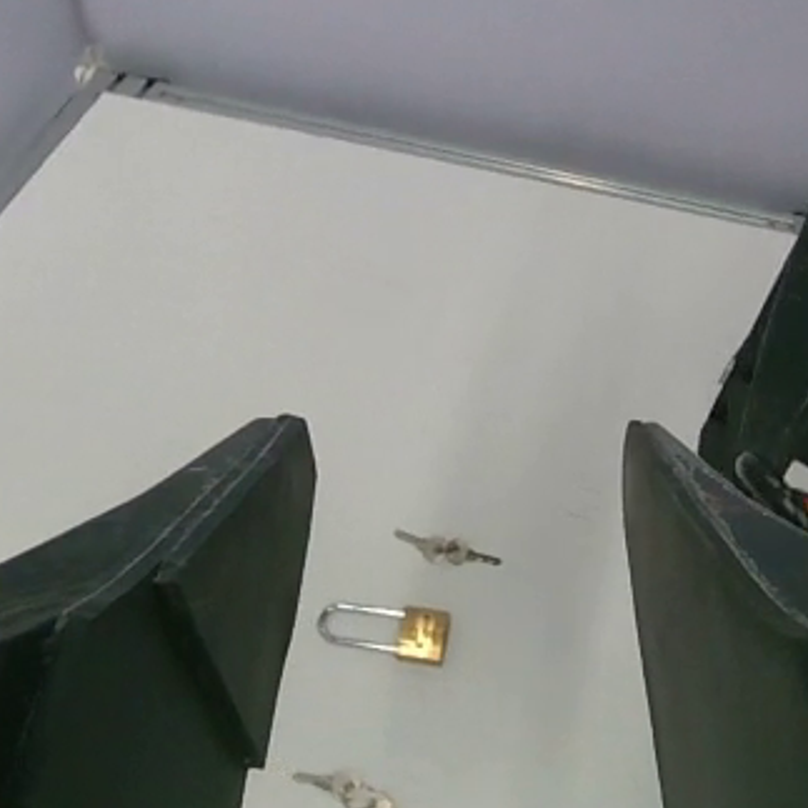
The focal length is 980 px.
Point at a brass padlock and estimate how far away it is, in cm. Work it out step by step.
Pixel: (424, 629)
Endpoints: (318, 629), (447, 637)
Apparent span = √((447 − 318)² + (637 − 629)²) = 129 px
True span ≈ 7.5 cm
Depth = focal length × true span ÷ apparent span = 980 × 7.5 ÷ 129 = 57.0 cm
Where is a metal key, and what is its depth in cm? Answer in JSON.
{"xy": [441, 549], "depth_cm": 59.9}
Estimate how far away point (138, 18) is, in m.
0.88
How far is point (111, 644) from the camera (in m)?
0.07
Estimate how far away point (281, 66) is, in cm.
87.9
